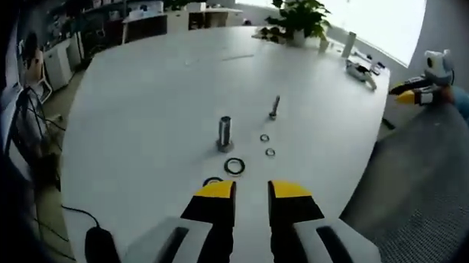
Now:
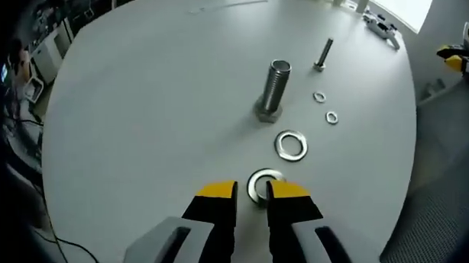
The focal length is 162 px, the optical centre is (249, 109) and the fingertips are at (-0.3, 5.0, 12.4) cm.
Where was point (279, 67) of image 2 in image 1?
[224, 121]
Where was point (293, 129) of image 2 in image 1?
[239, 157]
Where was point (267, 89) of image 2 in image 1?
[220, 133]
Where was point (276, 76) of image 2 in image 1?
[223, 126]
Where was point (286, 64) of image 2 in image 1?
[229, 119]
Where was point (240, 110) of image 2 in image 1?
[208, 143]
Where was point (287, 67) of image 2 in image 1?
[228, 121]
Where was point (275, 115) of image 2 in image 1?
[228, 148]
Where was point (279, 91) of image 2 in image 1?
[226, 134]
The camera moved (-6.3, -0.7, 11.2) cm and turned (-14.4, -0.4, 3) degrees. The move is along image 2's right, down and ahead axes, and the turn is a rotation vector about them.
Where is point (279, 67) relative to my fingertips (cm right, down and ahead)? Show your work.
In image 1: (224, 121)
Lens distortion: small
Corrected for the turn = (224, 121) rotated by (14.4, 0.4, -3) degrees = (224, 81)
Disparity in x = 224 - 279 = -55 px
Pixels from centre = 224 - 249 = -25 px
Depth = (focal length * move right - pixels from centre * move ahead) / disparity = (162 * (-6.3) - (-25) * 11.2) / (-55) = (-1020.6 - (-280)) / (-55) = -740.6 / (-55) = 13.5 cm
Right of the camera = (x - centre x) * depth / focal length = (279 - 249) * 13.5 / 162 = 2.5 cm
Down from the camera = (y - centre y) * depth / focal length = (67 - 109) * 13.5 / 162 = -3.5 cm
Offset = (right, down, depth) - fingertips = (2.5, -3.5, 13.5) - (-0.3, 5.0, 12.4) = (2.8, -8.5, 1.1) cm
Between the fingers? no
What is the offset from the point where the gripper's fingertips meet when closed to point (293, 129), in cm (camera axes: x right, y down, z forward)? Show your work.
In image 1: (239, 157)
Lens distortion: small
Corrected for the turn = (239, 157) rotated by (14.4, 0.4, -3) degrees = (242, 115)
Disparity in x = 242 - 293 = -51 px
Pixels from centre = 242 - 249 = -7 px
Depth = (focal length * move right - pixels from centre * move ahead) / disparity = (162 * (-6.3) - (-7) * 11.2) / (-51) = (-1020.6 - (-78.4)) / (-51) = -942.2 / (-51) = 18.5 cm
Right of the camera: about 5.2 cm
Down from the camera: about 2.4 cm
Offset = (right, down, depth) - fingertips = (5.2, 2.4, 18.5) - (-0.3, 5.0, 12.4) = (5.5, -2.6, 6.1) cm
Between the fingers? no
